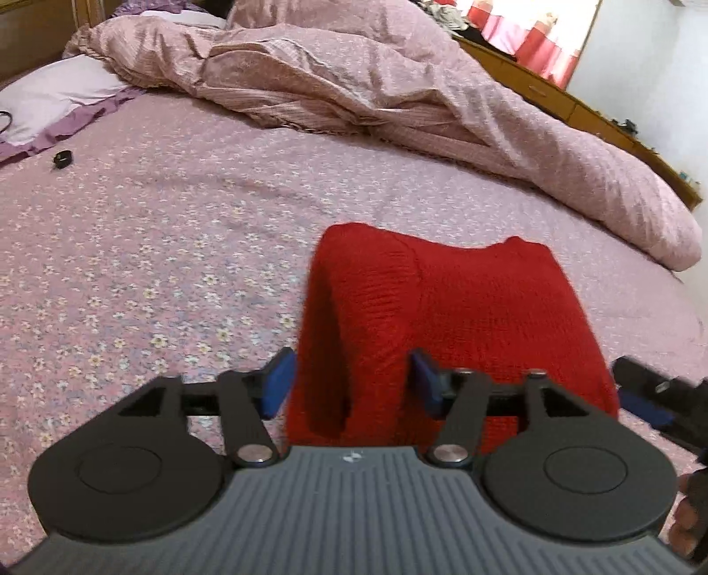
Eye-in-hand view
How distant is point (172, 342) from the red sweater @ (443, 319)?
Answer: 17.0 cm
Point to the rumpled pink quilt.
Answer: (354, 89)
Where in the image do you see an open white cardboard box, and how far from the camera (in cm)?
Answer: No open white cardboard box in view
